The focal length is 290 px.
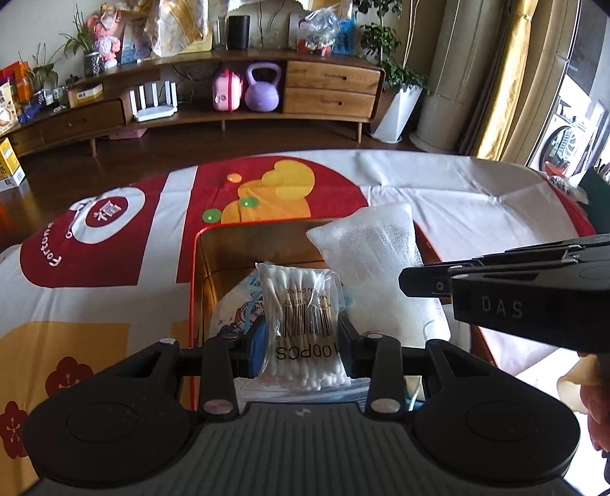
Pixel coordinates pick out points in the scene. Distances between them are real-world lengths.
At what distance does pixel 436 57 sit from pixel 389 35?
0.332m

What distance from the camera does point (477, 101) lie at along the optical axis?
49.79 inches

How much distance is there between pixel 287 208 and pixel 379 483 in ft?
0.976

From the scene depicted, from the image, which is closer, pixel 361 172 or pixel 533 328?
pixel 533 328

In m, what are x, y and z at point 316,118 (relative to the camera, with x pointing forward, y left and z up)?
(1.395, -0.080, 0.721)

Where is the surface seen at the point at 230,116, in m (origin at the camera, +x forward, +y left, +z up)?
(1.311, 0.364, 0.704)

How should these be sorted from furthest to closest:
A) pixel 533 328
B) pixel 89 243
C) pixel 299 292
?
pixel 89 243 > pixel 299 292 > pixel 533 328

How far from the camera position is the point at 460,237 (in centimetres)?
32.3

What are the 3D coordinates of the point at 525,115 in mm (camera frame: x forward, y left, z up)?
(1138, -1319, 817)

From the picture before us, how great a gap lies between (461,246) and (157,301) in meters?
0.334

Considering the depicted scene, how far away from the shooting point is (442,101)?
1.368 m

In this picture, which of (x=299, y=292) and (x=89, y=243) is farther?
(x=89, y=243)

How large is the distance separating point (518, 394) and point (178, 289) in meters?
0.244

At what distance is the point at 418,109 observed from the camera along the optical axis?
1.560 meters

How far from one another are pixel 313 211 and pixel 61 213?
4.200 feet

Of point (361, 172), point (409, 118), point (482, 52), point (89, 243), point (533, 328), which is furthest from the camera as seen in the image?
point (409, 118)

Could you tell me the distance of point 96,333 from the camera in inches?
7.45

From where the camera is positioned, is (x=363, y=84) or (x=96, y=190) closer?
(x=96, y=190)

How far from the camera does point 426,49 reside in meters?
1.257

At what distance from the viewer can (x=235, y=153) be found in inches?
52.22

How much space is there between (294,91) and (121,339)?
1.390 meters

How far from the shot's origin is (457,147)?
1.528m

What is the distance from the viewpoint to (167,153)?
128.9 cm
